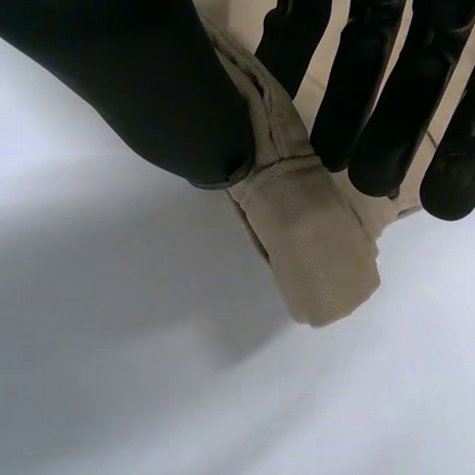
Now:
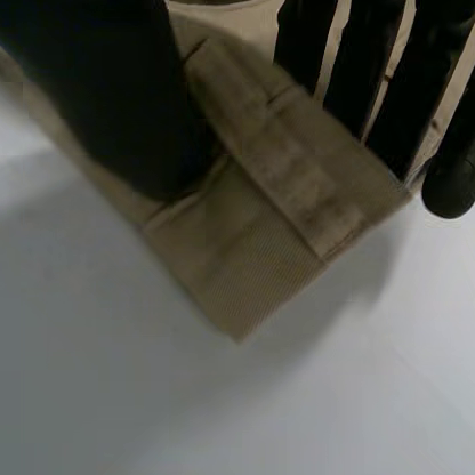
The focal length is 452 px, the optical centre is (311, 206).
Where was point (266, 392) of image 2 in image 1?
out of view
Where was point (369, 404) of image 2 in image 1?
out of view
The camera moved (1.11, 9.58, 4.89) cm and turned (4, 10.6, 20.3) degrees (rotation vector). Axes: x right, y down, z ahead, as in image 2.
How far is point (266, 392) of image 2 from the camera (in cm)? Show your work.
Match in image 1: out of view, so can't triangulate
Depth ≈ 10.9 cm
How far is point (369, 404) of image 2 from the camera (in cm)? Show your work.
Match in image 1: out of view, so can't triangulate
Depth ≈ 12.3 cm
